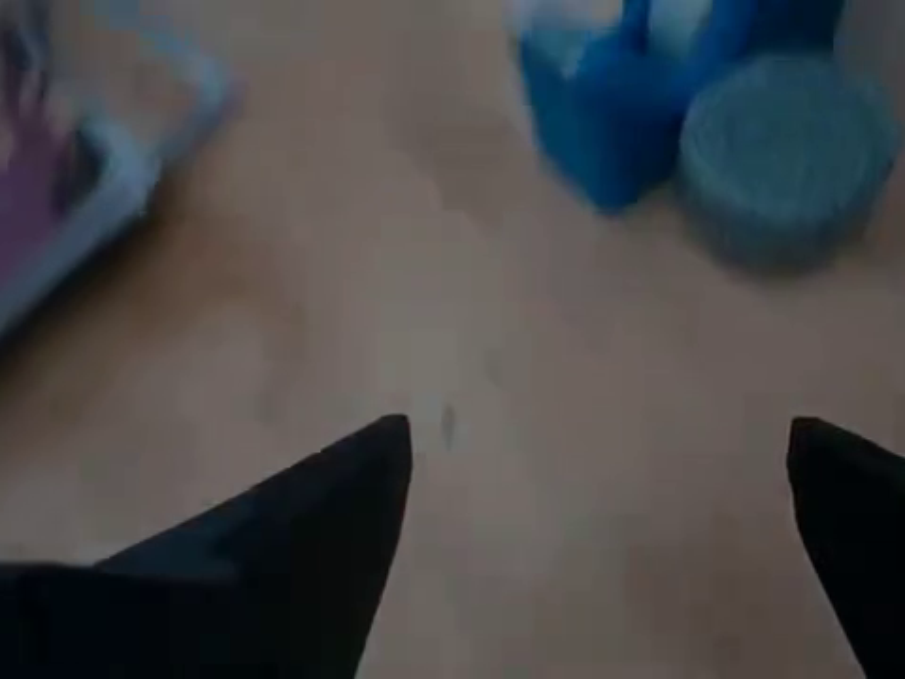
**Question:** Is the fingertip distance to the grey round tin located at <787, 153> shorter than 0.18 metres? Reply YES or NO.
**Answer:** YES

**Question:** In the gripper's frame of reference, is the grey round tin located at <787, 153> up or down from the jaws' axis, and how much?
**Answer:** 0.044 metres up

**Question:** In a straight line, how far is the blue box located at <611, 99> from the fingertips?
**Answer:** 0.123 metres

